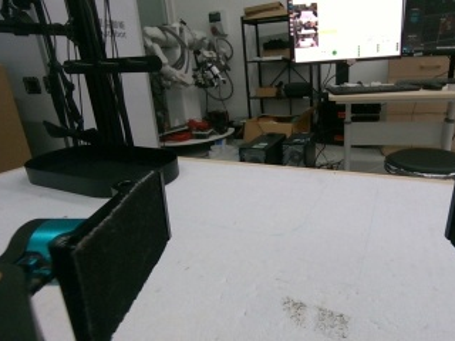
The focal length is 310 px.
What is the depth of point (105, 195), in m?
0.45
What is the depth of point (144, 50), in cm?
257.7
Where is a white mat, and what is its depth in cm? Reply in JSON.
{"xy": [314, 240], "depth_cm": 31.6}
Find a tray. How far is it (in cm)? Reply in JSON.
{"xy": [101, 171], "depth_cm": 56.4}
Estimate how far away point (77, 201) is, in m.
0.44
